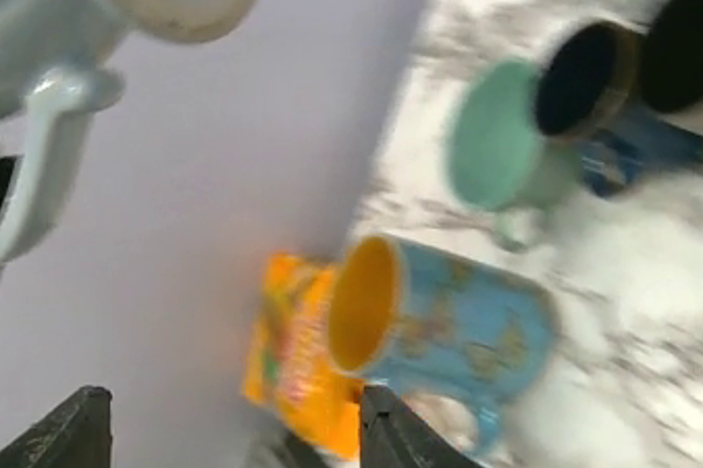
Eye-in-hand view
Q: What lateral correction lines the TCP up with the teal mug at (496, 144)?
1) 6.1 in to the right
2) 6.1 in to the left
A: 1
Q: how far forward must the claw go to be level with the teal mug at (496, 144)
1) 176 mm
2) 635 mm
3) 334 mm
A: 3
